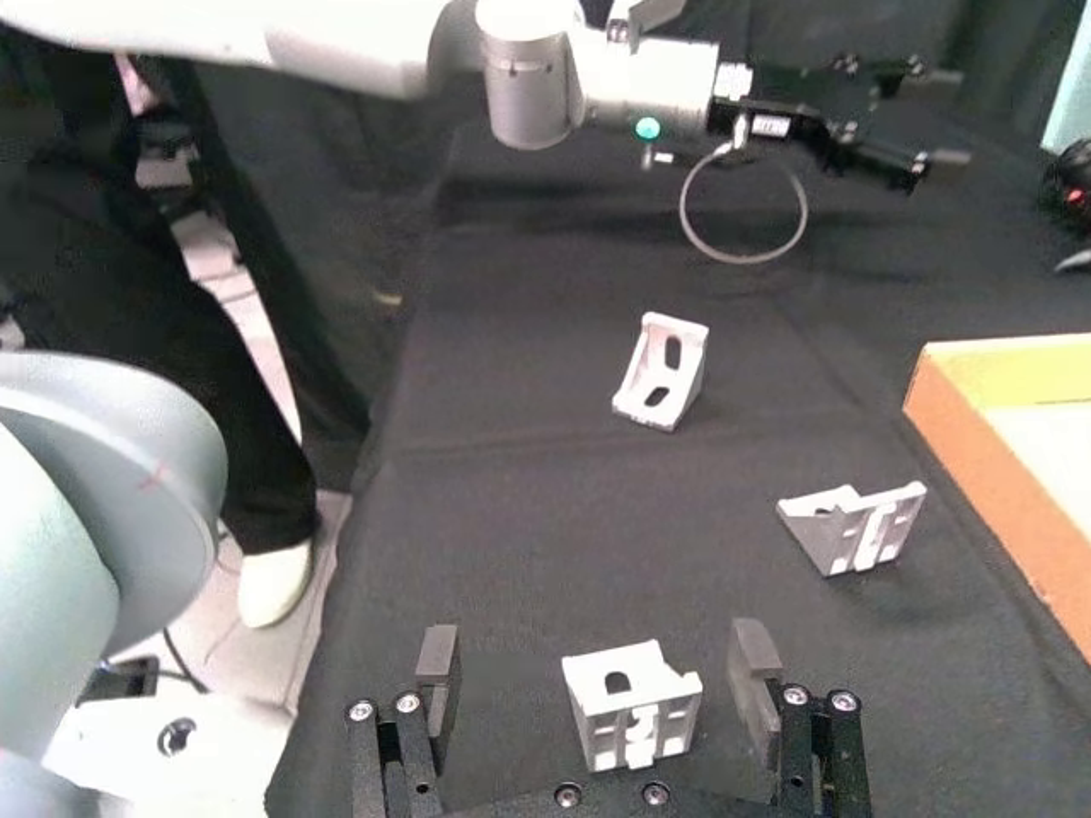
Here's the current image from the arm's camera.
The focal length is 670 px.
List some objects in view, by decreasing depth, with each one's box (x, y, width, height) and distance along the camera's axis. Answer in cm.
1. white metal bracket: [612, 312, 97, 119], 36.4 cm
2. orange cardboard box: [903, 334, 188, 329], 34.1 cm
3. white metal bracket: [777, 481, 150, 95], 25.1 cm
4. white metal bracket: [563, 641, 139, 131], 19.0 cm

